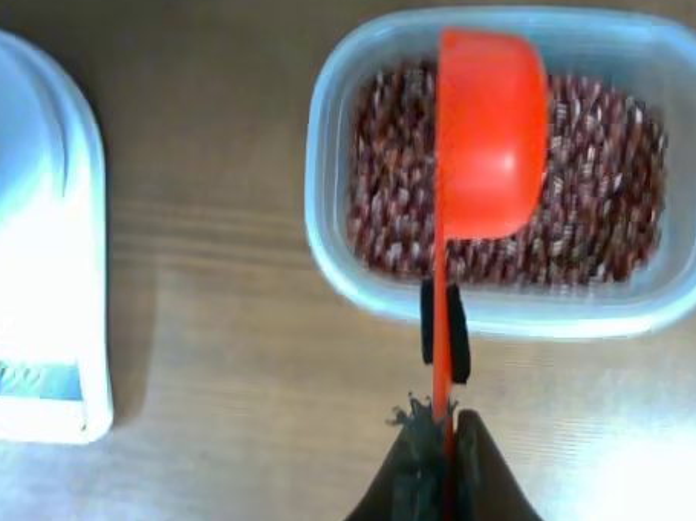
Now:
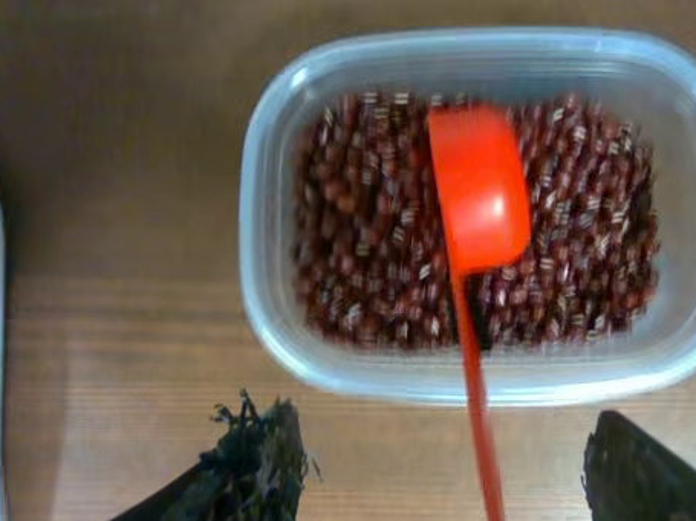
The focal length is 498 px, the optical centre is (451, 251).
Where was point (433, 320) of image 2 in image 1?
[459, 260]
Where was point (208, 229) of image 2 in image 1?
[272, 168]
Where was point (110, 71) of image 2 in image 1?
[190, 20]
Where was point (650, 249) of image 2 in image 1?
[655, 210]
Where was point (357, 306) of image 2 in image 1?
[397, 244]
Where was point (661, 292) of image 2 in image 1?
[662, 248]
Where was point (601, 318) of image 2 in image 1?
[602, 267]
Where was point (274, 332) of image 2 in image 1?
[330, 259]
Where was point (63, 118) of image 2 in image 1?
[150, 62]
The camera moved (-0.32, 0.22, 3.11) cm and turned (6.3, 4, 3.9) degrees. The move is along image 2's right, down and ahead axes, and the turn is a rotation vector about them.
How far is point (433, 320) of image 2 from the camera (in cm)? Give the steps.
Match in image 1: (459, 260)
Lens distortion: small
Corrected for the turn = (459, 260) rotated by (-6.3, -4, -3.9) degrees = (427, 316)
Parallax in x = 427 - 433 = -6 px, too small to triangulate
Estimated depth: about 17.3 cm
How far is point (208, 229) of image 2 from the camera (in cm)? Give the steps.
Match in image 1: (272, 168)
Lens distortion: small
Corrected for the turn = (272, 168) rotated by (-6.3, -4, -3.9) degrees = (230, 236)
Parallax in x = 230 - 208 = 22 px
Pixels from centre = 230 - 451 = -221 px
Depth = (focal length * move right - pixels from centre * move ahead) / parallax = (498 * (-0.32) - (-221) * 3.11) / 22 = (-159.36 - (-687.31)) / 22 = 527.95 / 22 = 24.0 cm
